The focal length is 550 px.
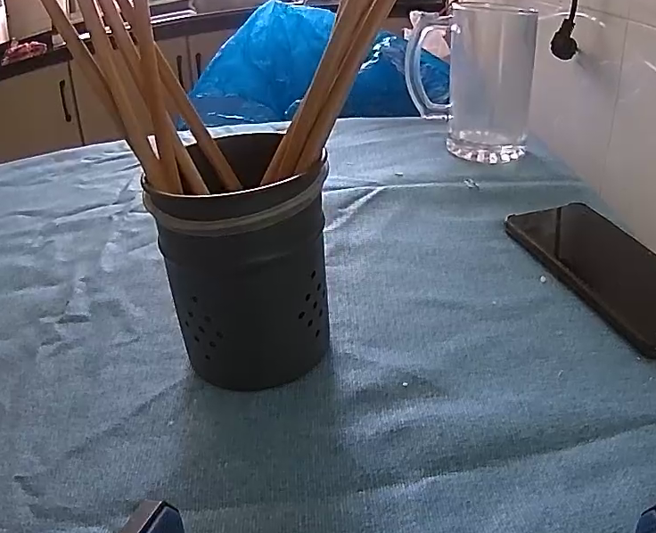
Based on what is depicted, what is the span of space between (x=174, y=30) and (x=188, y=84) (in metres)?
0.166

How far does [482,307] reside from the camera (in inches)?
11.83

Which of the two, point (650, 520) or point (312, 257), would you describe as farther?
point (312, 257)

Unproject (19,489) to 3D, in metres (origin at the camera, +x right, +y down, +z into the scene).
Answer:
(-0.145, 0.093, 0.206)

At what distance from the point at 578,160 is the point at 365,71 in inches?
12.22

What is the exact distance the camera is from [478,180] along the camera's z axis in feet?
1.492

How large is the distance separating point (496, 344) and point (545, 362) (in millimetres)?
27

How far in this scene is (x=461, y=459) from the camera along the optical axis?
0.209 meters

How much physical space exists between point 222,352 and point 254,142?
10.3cm

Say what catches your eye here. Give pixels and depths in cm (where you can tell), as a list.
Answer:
- clear glass mug (491, 84)
- dark perforated holder (250, 275): 22.2 cm
- blue plastic bag (277, 61): 83.6 cm
- black phone (616, 280): 30.4 cm

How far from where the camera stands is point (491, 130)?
494 mm

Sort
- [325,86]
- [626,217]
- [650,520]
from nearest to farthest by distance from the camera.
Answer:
[650,520]
[325,86]
[626,217]

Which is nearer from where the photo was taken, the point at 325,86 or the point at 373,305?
the point at 325,86

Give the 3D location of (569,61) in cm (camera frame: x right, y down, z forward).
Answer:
(32.7, -30.2, 68.3)

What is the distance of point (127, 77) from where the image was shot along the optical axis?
22.0cm

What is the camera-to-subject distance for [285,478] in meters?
0.208

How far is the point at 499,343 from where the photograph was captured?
0.273 m

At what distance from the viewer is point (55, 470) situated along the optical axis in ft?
0.707
